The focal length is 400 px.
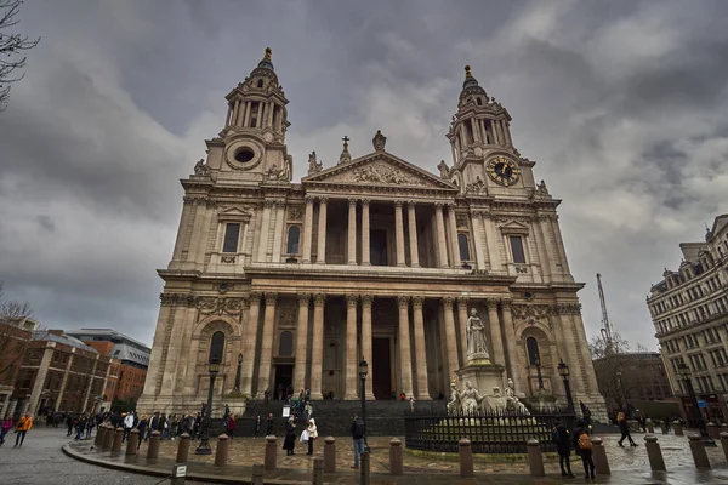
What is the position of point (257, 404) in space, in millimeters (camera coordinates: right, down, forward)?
(-6369, 9717, 24016)

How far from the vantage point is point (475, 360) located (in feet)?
50.3

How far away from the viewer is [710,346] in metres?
48.7

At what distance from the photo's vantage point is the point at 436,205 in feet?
114

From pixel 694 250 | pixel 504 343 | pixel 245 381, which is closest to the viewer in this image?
pixel 245 381

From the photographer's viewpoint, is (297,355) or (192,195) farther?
(192,195)

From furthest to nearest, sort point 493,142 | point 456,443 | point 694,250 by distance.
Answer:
point 694,250
point 493,142
point 456,443

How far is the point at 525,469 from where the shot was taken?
10648 mm

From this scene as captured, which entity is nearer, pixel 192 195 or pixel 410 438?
pixel 410 438

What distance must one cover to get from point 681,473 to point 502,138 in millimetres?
38821

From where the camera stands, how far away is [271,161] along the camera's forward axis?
37.8 meters

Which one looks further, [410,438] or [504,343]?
[504,343]

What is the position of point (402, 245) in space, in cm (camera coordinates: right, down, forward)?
(310, 25, 3247)

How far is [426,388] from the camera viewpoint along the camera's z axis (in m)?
27.0

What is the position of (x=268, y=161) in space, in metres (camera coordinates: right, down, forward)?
(-9.00, -7.62, 37.81)

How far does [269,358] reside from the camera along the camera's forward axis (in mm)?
26953

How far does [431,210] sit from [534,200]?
10412 millimetres

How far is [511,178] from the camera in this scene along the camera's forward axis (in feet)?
133

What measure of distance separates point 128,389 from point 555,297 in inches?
3053

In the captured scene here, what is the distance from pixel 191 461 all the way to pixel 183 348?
17.5m

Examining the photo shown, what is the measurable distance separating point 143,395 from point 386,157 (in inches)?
1025

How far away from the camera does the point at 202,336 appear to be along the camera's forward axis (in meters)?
29.4

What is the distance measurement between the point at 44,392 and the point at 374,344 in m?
47.6
